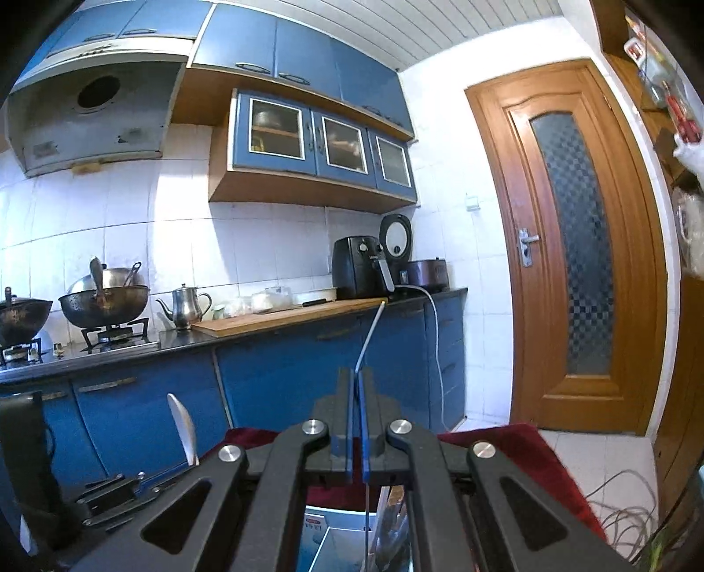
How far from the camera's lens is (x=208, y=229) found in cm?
100.3

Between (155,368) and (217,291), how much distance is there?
615 millimetres

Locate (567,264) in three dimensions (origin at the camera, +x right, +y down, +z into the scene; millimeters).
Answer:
(985, -187, 937)

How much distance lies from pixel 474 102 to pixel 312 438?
1694 millimetres

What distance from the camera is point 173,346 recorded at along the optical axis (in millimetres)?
492

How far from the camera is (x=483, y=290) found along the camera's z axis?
1303 mm

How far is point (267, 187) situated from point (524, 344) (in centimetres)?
139.0

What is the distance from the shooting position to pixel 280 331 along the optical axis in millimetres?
681

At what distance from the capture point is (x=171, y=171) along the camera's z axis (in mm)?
865

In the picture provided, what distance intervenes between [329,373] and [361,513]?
63.6 centimetres

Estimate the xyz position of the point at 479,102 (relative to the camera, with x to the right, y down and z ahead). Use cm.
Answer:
(70.2, -112.5, 105.8)

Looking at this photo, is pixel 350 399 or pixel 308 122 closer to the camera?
pixel 350 399

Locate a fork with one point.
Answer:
(372, 330)

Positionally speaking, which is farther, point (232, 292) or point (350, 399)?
point (232, 292)

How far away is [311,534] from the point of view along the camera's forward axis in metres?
0.160

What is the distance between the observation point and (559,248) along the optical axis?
95.3 cm

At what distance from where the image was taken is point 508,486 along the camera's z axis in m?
0.052

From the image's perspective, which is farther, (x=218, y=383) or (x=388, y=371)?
(x=388, y=371)
